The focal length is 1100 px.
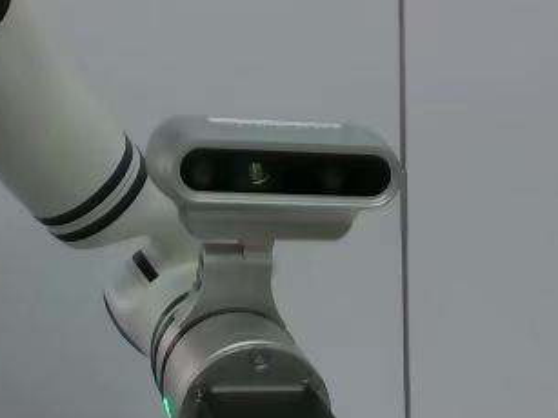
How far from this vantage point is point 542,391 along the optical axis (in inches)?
31.94

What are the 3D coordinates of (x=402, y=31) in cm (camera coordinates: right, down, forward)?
(8.7, -12.5, 78.6)

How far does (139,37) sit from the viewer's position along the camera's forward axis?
77.6 centimetres

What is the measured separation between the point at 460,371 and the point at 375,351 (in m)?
0.064

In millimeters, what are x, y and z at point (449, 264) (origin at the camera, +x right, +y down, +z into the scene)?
(124, 40, 799)

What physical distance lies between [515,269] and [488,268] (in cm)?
2.0

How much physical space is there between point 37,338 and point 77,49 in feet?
0.691

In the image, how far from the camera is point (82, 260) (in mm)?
792

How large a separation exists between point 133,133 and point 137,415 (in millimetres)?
206

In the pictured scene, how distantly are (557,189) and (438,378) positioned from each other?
0.161 m

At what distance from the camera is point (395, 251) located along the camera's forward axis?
2.617 ft

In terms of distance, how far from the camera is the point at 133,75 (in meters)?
0.778

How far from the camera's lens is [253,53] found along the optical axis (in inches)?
30.71

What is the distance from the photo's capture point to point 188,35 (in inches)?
30.60

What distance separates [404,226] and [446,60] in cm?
12.1

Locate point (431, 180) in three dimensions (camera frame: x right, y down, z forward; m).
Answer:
(0.109, -0.020, 0.793)

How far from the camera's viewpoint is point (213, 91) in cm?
78.1

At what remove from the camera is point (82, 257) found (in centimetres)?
79.2
